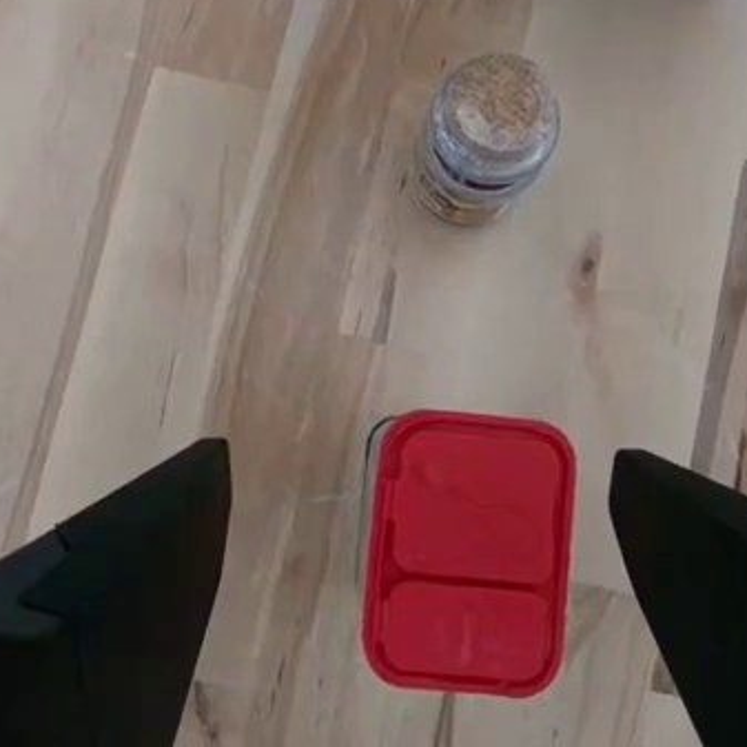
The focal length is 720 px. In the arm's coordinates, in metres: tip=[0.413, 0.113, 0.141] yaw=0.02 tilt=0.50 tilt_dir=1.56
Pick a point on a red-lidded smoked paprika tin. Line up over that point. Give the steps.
Red-lidded smoked paprika tin: at (471, 471)
Where the gripper would land: (397, 467)
Offset right in the image ≈ 0.018 m
Offset up in the image ≈ 0.000 m
Image right, in the arm's axes = (cos(yaw), sin(yaw)) = (cos(0.02), sin(0.02)) = (1.000, 0.020)
Image up, in the arm's axes = (-sin(yaw), cos(yaw)) = (-0.020, 1.000)
Move = offset right · image right + offset up · image up = 0.018 · (1.000, 0.020) + 0.000 · (-0.020, 1.000) = (0.018, 0.000) m
Target = tip + move = (0.413, 0.113) + (0.018, 0.000) = (0.431, 0.113) m
Distance to move = √(0.018² + 0.000²) = 0.018 m
Already lined up (within 0.02 m)? 0.018 < 0.02, so yes
